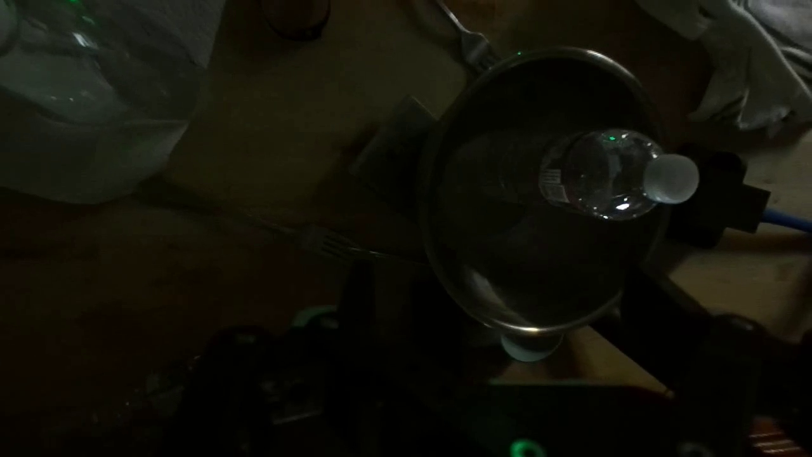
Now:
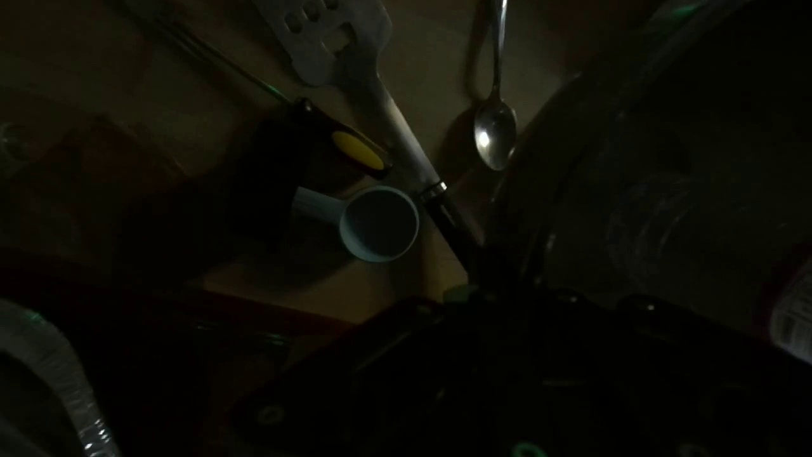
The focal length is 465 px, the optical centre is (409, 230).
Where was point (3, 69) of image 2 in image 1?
[223, 319]
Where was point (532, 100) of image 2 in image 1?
hidden
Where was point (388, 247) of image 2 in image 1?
[541, 351]
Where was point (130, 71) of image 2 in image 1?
[309, 287]
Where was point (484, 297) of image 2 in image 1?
on the gripper
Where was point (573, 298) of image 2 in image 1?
on the gripper
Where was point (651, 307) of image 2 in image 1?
on the gripper
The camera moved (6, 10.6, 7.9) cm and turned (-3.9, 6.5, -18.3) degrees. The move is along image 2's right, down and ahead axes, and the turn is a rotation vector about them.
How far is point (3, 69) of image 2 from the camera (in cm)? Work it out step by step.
Same point in image 1: (223, 319)
Lens distortion: small
Without the rotation = (223, 319) rotated by (3.9, -6.5, 18.3) degrees = (146, 217)
Shift in y = 217 - 69 = 148 px
Pixels from centre = 217 - 230 = -13 px
Depth = (focal length · move down - pixels from centre · move ahead) / shift = (465 · 10.6 - (-13) · 7.9) / 148 = (4929 - (-102.7)) / 148 = 5031.7 / 148 = 34.0 cm
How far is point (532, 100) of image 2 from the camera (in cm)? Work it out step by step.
Same point in image 1: hidden, so can't triangulate
Depth ≈ 42.6 cm
